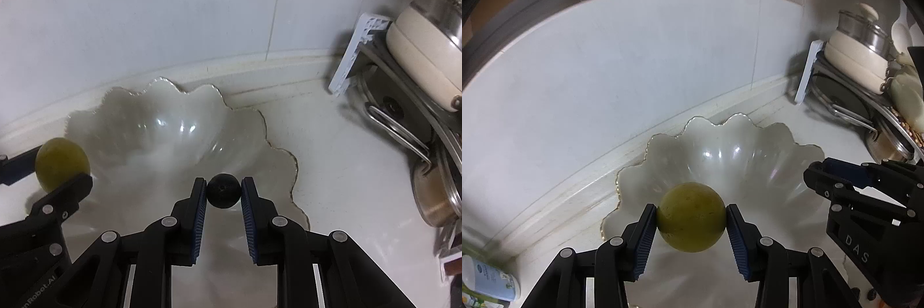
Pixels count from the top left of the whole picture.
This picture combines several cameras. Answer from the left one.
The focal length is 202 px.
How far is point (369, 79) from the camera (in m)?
0.32
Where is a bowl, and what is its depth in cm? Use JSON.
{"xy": [155, 117], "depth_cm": 23.8}
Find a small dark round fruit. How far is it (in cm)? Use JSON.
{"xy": [223, 191], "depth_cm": 11.4}
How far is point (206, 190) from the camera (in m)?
0.11
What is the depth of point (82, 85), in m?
0.23
